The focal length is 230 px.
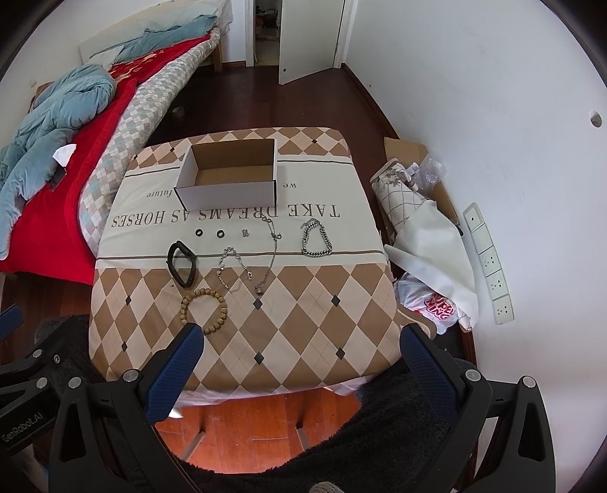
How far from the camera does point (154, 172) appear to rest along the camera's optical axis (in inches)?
17.70

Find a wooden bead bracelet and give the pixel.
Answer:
[204,306]

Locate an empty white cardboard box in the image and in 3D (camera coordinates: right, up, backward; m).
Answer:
(230, 175), at (-0.148, 0.173, -0.453)

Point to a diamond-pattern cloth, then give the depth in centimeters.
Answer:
(304, 327), 34.2 centimeters

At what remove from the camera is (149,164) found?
462 millimetres

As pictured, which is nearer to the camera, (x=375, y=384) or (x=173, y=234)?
(x=375, y=384)

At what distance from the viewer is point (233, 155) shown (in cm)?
43.7

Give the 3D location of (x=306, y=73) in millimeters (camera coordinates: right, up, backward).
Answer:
(40, 1609, -1579)

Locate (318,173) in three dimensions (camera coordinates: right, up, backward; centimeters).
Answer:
(3.5, 18.0, -47.5)

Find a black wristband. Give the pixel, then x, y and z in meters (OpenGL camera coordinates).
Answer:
(182, 263), at (-0.205, -0.010, -0.366)

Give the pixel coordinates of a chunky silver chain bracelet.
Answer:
(317,240)

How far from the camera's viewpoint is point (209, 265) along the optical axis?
36.9 centimetres

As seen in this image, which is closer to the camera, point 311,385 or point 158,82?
point 311,385

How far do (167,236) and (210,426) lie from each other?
64.6 centimetres

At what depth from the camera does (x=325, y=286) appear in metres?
0.37

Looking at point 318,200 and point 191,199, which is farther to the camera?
point 318,200

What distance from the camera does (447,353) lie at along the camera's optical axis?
75 millimetres

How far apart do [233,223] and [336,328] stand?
252 millimetres

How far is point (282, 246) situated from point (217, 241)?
4.51 inches

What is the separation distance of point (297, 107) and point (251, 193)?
132.3cm

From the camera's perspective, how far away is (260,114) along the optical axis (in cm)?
128.0

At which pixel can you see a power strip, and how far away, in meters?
(489, 262), 0.634 meters

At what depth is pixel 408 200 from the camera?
787 millimetres
